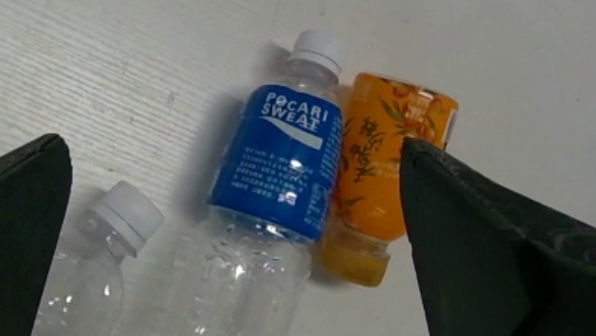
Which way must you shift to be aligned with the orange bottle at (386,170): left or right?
right
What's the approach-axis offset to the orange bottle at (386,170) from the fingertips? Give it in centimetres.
~8.8 cm
